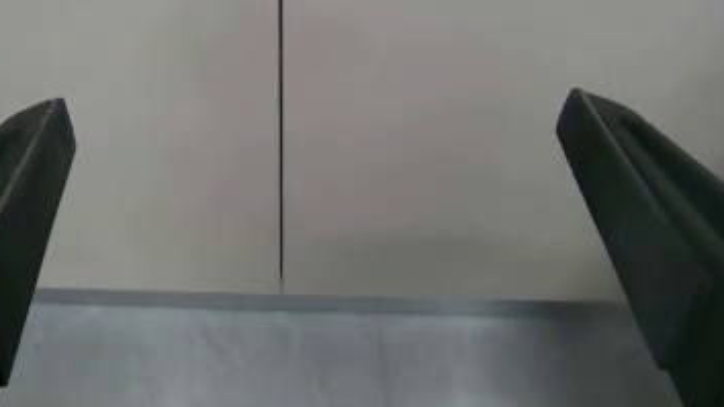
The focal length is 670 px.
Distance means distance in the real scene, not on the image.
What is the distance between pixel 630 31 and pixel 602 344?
0.523m

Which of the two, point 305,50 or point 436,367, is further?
point 436,367

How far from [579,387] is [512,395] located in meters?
0.087

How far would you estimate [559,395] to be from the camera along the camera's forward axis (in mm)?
883

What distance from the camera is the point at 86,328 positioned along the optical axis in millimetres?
869

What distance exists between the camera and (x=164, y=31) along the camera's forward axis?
490 millimetres

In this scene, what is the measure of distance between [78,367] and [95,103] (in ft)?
1.446

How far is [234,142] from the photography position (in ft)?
1.938

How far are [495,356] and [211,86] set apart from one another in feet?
1.821

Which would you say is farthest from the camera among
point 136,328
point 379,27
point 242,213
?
point 136,328

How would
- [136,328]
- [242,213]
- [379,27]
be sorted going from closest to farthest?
[379,27] < [242,213] < [136,328]

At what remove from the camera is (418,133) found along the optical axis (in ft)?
1.966

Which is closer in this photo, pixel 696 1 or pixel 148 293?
pixel 696 1

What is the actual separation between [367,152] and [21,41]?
0.309m

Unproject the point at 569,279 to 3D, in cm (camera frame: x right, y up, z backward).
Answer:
(23.2, -8.3, -80.4)

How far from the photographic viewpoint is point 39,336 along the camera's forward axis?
0.850 metres

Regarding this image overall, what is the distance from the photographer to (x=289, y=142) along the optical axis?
1.958ft

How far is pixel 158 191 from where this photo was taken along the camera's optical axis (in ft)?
2.085

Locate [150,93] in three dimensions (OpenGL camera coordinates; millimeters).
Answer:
(-177, 92, -536)

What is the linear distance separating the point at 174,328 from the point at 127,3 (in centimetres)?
53.0

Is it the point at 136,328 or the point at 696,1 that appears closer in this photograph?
the point at 696,1

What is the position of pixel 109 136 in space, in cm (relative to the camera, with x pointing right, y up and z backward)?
(-22.5, 6.0, -57.0)

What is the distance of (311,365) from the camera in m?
0.873
